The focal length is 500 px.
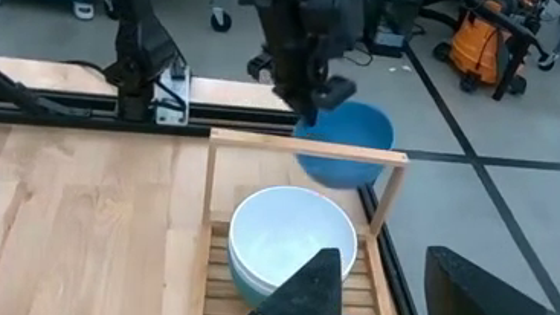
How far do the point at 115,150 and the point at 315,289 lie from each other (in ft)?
2.498

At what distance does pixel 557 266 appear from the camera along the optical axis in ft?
6.400

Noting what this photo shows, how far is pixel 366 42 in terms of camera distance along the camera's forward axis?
3.228m

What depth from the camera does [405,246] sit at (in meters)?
1.916

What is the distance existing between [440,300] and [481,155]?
2.632 meters

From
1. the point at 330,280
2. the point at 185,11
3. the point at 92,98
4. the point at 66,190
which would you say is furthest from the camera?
the point at 185,11

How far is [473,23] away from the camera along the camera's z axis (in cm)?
298.2

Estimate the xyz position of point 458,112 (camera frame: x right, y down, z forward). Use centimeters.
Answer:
(105.3, -26.5, 281.2)

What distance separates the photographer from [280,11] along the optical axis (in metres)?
0.609

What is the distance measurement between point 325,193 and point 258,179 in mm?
110

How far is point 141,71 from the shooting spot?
778 millimetres

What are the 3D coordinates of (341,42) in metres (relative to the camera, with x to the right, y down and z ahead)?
(0.077, -0.141, 0.609)

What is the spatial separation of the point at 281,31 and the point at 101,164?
1.140ft

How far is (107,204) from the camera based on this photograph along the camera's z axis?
2.328ft

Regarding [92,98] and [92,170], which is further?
[92,98]

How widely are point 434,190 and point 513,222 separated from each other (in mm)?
385

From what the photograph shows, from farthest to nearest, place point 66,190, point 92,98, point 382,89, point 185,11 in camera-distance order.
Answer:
point 185,11
point 382,89
point 92,98
point 66,190

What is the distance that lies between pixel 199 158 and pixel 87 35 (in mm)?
2234

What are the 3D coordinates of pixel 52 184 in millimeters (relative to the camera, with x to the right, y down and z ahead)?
(-314, 38, 721)

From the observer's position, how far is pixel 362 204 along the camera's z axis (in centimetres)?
78.4

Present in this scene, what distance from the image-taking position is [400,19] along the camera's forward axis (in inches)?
126.32

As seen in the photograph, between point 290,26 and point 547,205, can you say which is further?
point 547,205

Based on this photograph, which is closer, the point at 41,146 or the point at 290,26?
the point at 290,26
